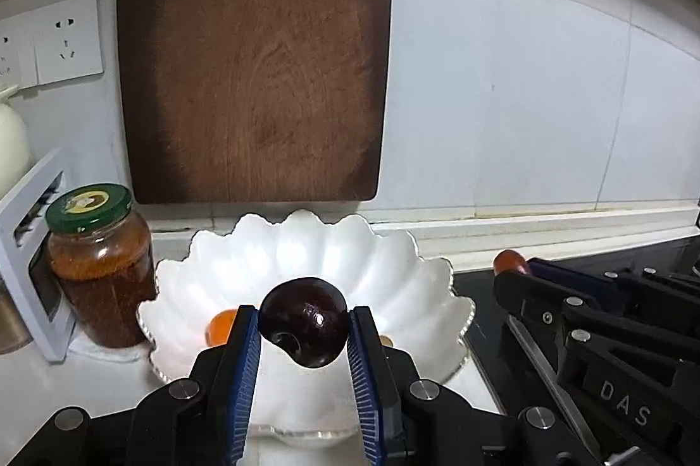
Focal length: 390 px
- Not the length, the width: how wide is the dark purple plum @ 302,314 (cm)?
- That'd be about 2.8 cm.
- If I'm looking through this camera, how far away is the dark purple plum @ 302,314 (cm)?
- 11.2 cm, roughly.
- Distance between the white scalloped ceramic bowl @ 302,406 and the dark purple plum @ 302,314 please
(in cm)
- Best guess: 21.5 cm.
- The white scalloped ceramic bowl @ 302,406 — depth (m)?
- Estimated at 0.288 m.
